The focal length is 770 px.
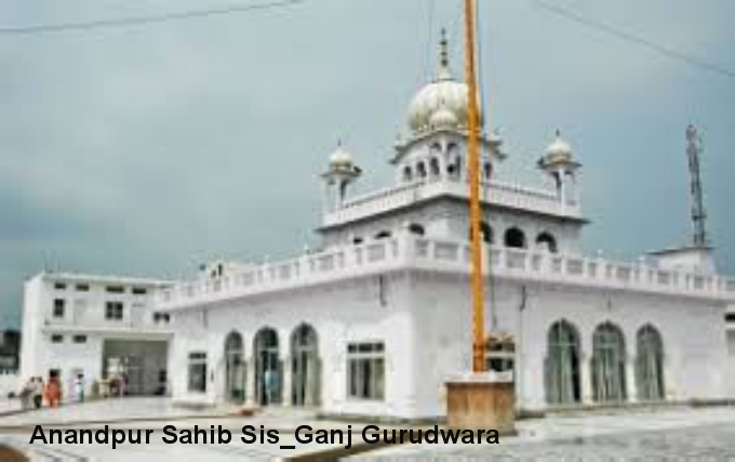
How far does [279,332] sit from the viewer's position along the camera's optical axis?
1083 inches

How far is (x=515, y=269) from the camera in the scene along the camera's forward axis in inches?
976

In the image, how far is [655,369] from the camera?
29.7 m

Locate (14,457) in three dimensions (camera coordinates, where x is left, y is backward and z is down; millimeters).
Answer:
(6463, -14039, 4137)

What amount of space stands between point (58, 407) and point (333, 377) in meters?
16.3

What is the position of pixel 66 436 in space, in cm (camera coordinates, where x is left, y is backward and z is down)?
(724, -1844, 494)

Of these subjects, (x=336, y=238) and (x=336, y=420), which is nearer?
(x=336, y=420)

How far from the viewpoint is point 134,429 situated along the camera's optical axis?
66.5 ft

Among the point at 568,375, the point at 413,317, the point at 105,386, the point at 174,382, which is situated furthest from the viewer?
the point at 105,386

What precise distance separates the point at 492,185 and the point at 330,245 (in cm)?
830

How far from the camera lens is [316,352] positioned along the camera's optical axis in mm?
26047

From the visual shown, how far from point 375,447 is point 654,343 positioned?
58.6ft

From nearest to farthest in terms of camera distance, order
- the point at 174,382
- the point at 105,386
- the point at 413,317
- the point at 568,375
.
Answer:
the point at 413,317, the point at 568,375, the point at 174,382, the point at 105,386

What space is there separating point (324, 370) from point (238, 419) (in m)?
3.32

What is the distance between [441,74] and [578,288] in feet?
48.4

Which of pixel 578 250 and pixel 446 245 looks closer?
pixel 446 245

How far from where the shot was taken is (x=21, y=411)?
30.7 metres

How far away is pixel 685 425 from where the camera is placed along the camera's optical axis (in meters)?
20.1

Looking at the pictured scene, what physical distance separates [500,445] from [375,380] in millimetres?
8160

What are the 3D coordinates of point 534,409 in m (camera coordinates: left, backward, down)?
(-5.44, -24.98, 5.81)

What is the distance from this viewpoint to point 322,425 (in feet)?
70.0

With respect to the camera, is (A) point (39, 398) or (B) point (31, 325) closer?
(A) point (39, 398)

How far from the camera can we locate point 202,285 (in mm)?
31453
